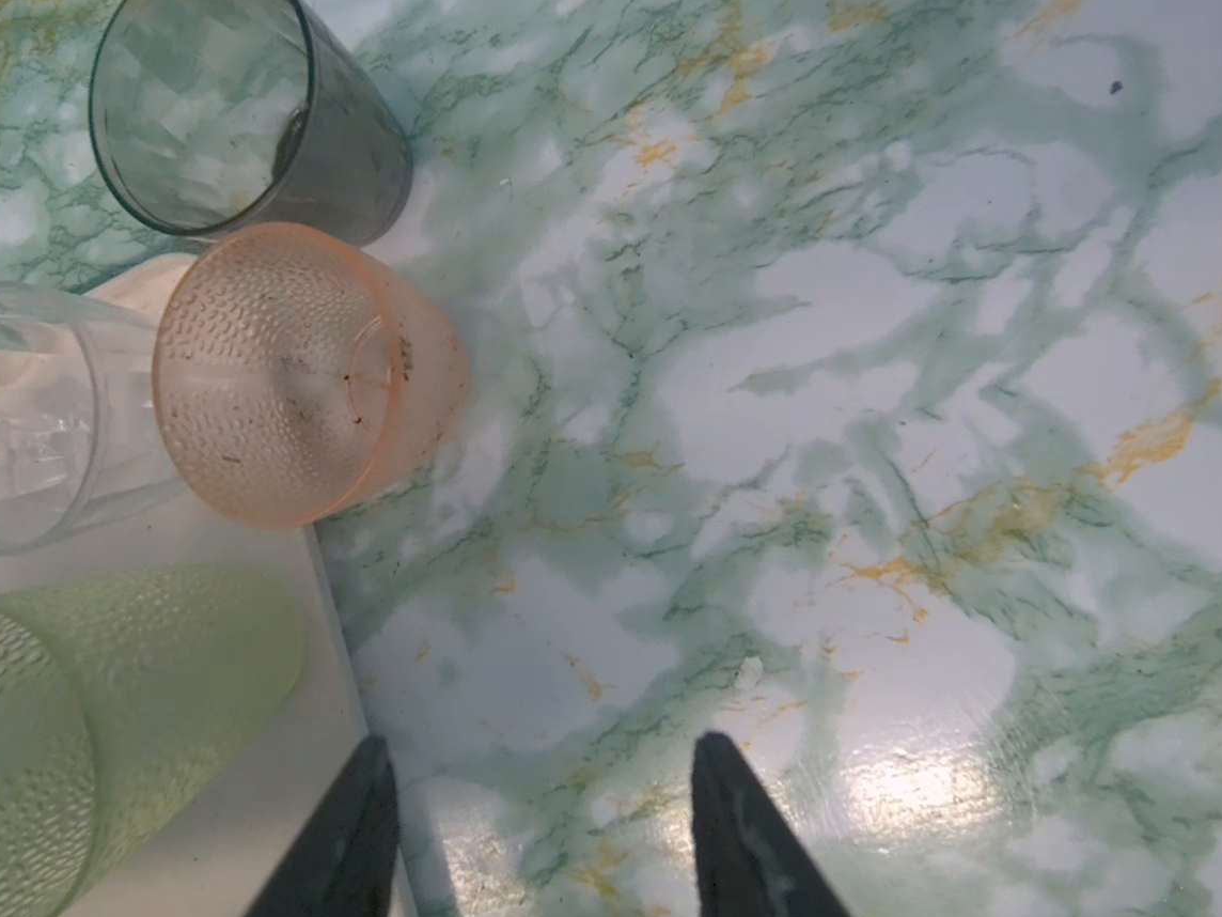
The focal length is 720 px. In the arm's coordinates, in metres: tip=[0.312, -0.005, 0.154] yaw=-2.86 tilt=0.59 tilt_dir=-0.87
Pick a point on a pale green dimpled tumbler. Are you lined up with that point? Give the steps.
Pale green dimpled tumbler: pixel (73, 700)
Spot straight below the gripper: (646, 559)
Gap right in the picture ≈ -0.125 m
Gap up in the picture ≈ -0.019 m
Picture right, in the arm's axes = (cos(yaw), sin(yaw)) = (cos(-2.86), sin(-2.86)) = (-0.961, -0.278)
Picture up, in the arm's axes = (-sin(yaw), cos(yaw)) = (0.278, -0.961)
Move = gap right · picture right + gap up · picture up = -0.125 · (-0.961, -0.278) + (-0.019) · (0.278, -0.961) = (0.115, 0.053) m
Goal = tip + move = (0.312, -0.005) + (0.115, 0.053) = (0.427, 0.048) m
Length of the move = √(0.115² + 0.053²) = 0.127 m
Lined up (within 0.02 m)? 0.127 ≥ 0.02, so no
